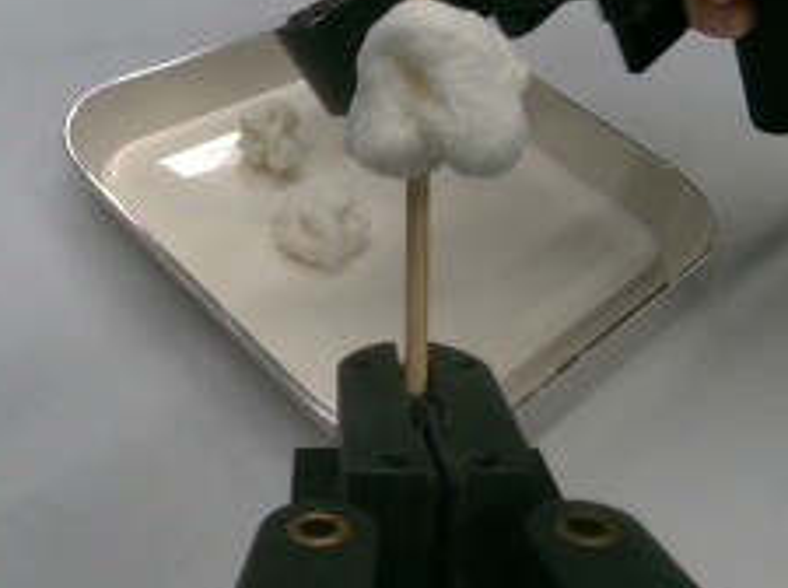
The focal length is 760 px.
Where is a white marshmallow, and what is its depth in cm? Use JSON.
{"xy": [439, 68], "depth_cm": 8.6}
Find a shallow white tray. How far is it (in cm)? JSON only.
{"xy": [569, 236], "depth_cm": 23.4}
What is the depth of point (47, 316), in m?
0.189
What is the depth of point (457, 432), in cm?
8.2
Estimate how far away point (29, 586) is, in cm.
14.7
